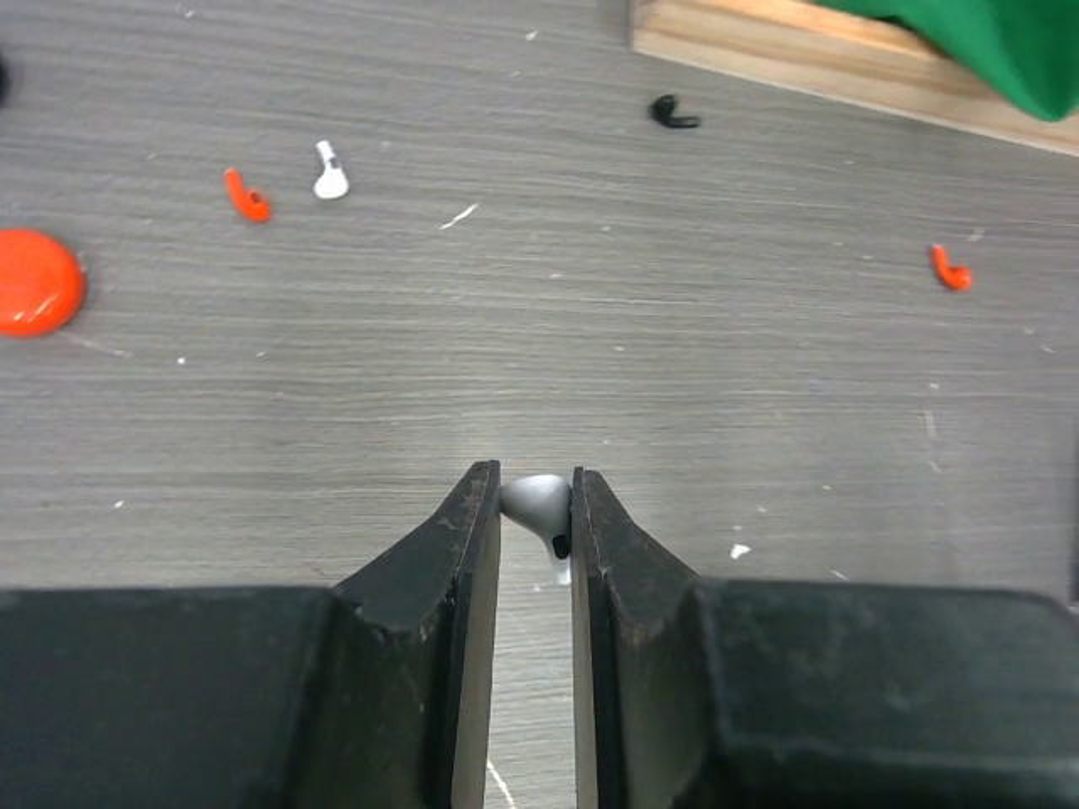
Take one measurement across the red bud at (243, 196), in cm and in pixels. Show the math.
Real span ≈ 3.1 cm
Endpoints: (224, 178), (267, 220)
Span in pixels = √((267 − 224)² + (220 − 178)²) = 60 px
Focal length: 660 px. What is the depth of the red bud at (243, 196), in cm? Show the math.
Depth = focal length × real span / span in pixels = 660 × 3.1 / 60 = 34.1 cm
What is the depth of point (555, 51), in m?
0.386
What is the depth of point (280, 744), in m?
0.030
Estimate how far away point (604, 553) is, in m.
0.094
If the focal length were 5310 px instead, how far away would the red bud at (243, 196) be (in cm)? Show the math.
Depth = focal length × real span / span in pixels = 5310 × 3.1 / 60 = 274.4 cm
